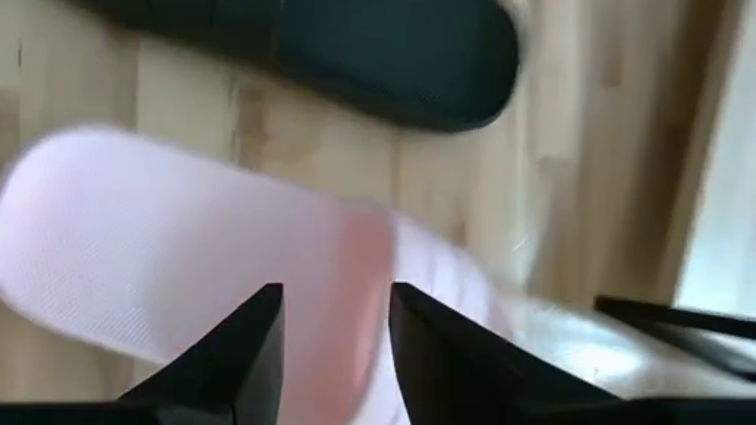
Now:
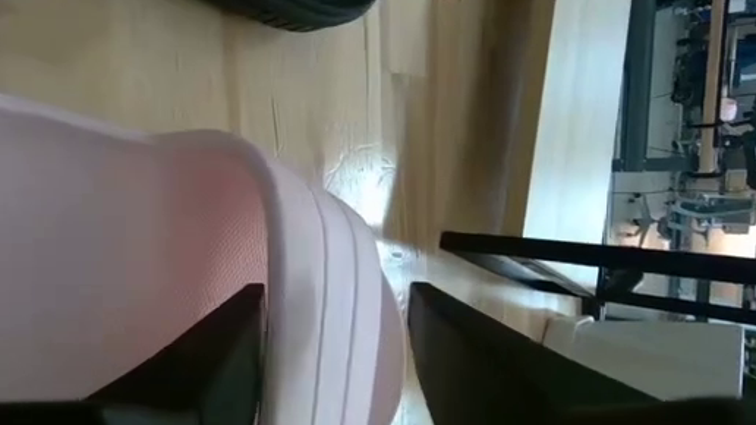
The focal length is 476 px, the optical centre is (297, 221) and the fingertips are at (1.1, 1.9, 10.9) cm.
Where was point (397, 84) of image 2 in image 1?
[545, 166]
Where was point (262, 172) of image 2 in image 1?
[392, 230]
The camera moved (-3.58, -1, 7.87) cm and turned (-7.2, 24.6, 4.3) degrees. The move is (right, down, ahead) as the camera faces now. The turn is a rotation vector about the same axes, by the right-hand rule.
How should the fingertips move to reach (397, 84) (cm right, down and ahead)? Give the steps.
In image 1: (545, 166)
Lens distortion: small
Corrected for the turn = (545, 166) rotated by (7.2, -24.6, -4.3) degrees = (318, 103)
Disparity in x = 318 − 397 = -79 px
Pixels from centre = 318 − 297 = 21 px
Depth = (focal length × move right − pixels from centre × move ahead) / disparity = (476 × (-3.58) − 21 × 7.87) / (-79) = (-1704.08 − 165.27) / (-79) = -1869.35 / (-79) = 23.7 cm
Right of the camera = (x − centre x) × depth / focal length = (397 − 297) × 23.7 / 476 = 5.0 cm
Down from the camera = (y − centre y) × depth / focal length = (84 − 221) × 23.7 / 476 = -6.8 cm
Offset = (right, down, depth) − fingertips = (5.0, -6.8, 23.7) − (1.1, 1.9, 10.9) = (3.9, -8.7, 12.8) cm
If I closed now, would that point be between the fingertips? no
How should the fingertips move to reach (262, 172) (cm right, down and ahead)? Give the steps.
In image 1: (392, 230)
Lens distortion: small
Corrected for the turn = (392, 230) rotated by (7.2, -24.6, -4.3) degrees = (182, 170)
Disparity in x = 182 − 262 = -80 px
Pixels from centre = 182 − 297 = -115 px
Depth = (focal length × move right − pixels from centre × move ahead) / disparity = (476 × (-3.58) − (-115) × 7.87) / (-80) = (-1704.08 − (-905.05)) / (-80) = -799.03 / (-80) = 10.0 cm
Right of the camera = (x − centre x) × depth / focal length = (262 − 297) × 10.0 / 476 = -0.7 cm
Down from the camera = (y − centre y) × depth / focal length = (172 − 221) × 10.0 / 476 = -1.0 cm
Offset = (right, down, depth) − fingertips = (-0.7, -1.0, 10.0) − (1.1, 1.9, 10.9) = (-1.8, -2.9, -0.9) cm
If I closed now, would that point be between the fingertips? no
